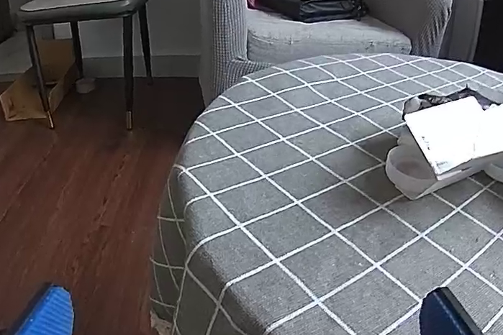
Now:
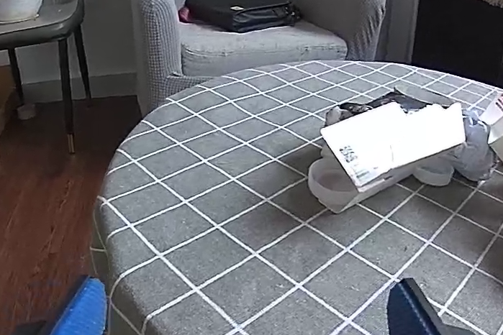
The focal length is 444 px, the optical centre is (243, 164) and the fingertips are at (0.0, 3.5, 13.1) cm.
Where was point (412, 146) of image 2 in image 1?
[489, 141]
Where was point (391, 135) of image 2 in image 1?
[469, 128]
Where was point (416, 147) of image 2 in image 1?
[492, 143]
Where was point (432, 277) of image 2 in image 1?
[501, 269]
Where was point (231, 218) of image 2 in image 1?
[311, 196]
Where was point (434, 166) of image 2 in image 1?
out of view
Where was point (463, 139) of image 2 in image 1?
out of view
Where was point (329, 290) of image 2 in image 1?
[406, 272]
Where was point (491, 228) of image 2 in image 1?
out of view
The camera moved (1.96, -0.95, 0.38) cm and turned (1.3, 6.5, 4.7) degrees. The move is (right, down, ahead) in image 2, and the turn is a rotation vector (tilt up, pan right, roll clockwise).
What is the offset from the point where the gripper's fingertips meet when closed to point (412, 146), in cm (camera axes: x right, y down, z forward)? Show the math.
Match in image 1: (489, 141)
Lens distortion: too large to triangulate
Estimated depth ≈ 23.3 cm
Right of the camera ≈ 9.4 cm
Down from the camera ≈ -1.0 cm
Offset = (right, down, depth) - fingertips = (9.4, -1.0, 23.3) - (0.0, 3.5, 13.1) = (9.4, -4.5, 10.2) cm
Would the fingertips close on that exact spot? no
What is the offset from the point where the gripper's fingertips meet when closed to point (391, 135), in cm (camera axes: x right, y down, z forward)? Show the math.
Match in image 1: (469, 128)
Lens distortion: too large to triangulate
Estimated depth ≈ 23.2 cm
Right of the camera ≈ 8.1 cm
Down from the camera ≈ -1.6 cm
Offset = (right, down, depth) - fingertips = (8.1, -1.6, 23.2) - (0.0, 3.5, 13.1) = (8.1, -5.1, 10.1) cm
Would the fingertips close on that exact spot? no
